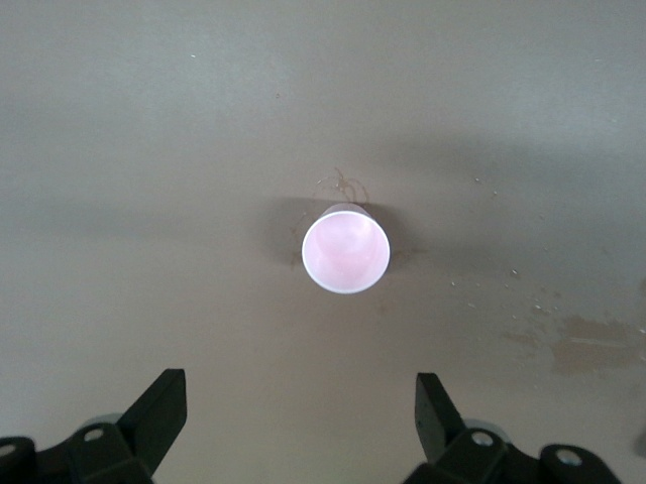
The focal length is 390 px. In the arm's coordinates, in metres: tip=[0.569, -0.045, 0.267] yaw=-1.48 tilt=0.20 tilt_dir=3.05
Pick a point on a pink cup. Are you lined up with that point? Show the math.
Pink cup: at (346, 249)
Going straight down, the gripper lands at: (325, 233)
Error right in the image ≈ 0.022 m
Error up in the image ≈ -0.019 m
Image right, in the arm's axes = (cos(yaw), sin(yaw)) = (cos(-1.48), sin(-1.48)) = (0.091, -0.996)
Image up, in the arm's axes = (-sin(yaw), cos(yaw)) = (0.996, 0.091)
Move = error right · image right + error up · image up = 0.022 · (0.091, -0.996) + (-0.019) · (0.996, 0.091) = (-0.017, -0.024) m
Target = tip + move = (0.569, -0.045) + (-0.017, -0.024) = (0.552, -0.069) m
Distance to move = √((-0.017)² + (-0.024)²) = 0.029 m
Lined up (within 0.02 m)? 0.029 ≥ 0.02, so no
